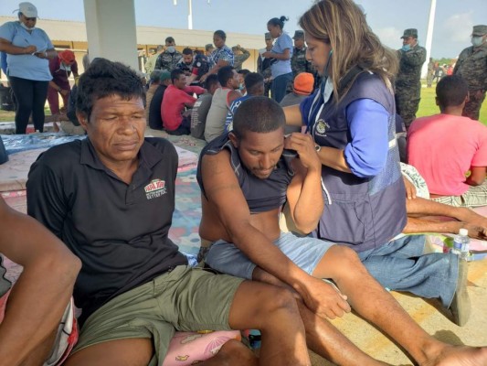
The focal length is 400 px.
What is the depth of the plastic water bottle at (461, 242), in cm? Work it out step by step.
Endpoints: (463, 228), (460, 257)
True size ≈ 20.8 cm
Size in the image = √((463 - 460)² + (257 - 228)²) = 29 px
Distance = focal length · true size / size in the image = 400 · 20.8 / 29 = 286.9 cm
